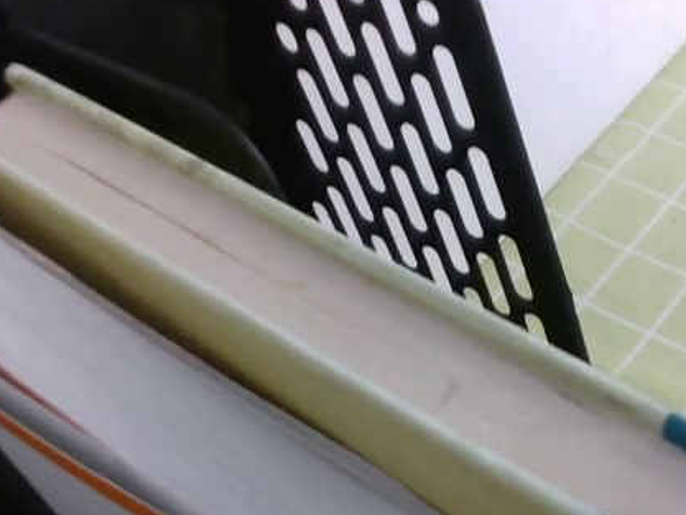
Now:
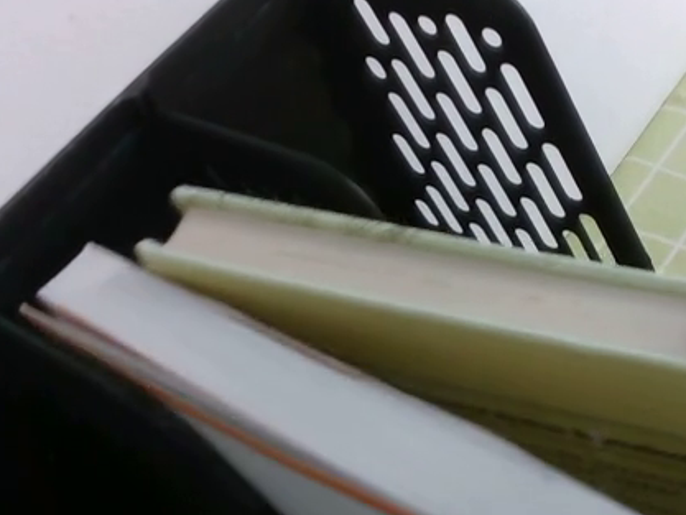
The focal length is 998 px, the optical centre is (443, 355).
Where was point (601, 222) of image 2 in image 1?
[523, 248]
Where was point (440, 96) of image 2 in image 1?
[357, 79]
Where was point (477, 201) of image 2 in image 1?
[384, 210]
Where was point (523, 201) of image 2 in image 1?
[437, 214]
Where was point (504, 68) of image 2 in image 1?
[437, 51]
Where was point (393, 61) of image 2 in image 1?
[308, 31]
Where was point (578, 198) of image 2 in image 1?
[500, 216]
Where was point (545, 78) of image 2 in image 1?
[483, 68]
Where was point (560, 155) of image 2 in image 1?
[487, 163]
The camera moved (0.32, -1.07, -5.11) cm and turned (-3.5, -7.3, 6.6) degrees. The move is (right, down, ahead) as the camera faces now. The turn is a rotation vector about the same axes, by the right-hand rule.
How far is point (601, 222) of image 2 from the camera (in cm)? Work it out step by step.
Same point in image 1: (523, 248)
Lens distortion: small
With the camera's turn undone = (523, 248) rotated by (3.5, 7.3, -6.6) degrees = (637, 167)
Disparity in y = 167 - 222 = -55 px
Pixels from centre = 167 - 355 = -188 px
Depth = (focal length * move down - pixels from centre * move ahead) / disparity = (998 * (-1.07) - (-188) * (-5.11)) / (-55) = (-1067.86 - 960.68) / (-55) = -2028.54 / (-55) = 36.9 cm
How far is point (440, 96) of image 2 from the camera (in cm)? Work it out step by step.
Same point in image 1: (357, 79)
Lens distortion: small
With the camera's turn undone = (357, 79) rotated by (3.5, 7.3, -6.6) degrees = (449, 18)
Disparity in y = 18 - 96 = -78 px
Pixels from centre = 18 - 355 = -337 px
Depth = (focal length * move down - pixels from centre * move ahead) / disparity = (998 * (-1.07) - (-337) * (-5.11)) / (-78) = (-1067.86 - 1722.07) / (-78) = -2789.93 / (-78) = 35.8 cm
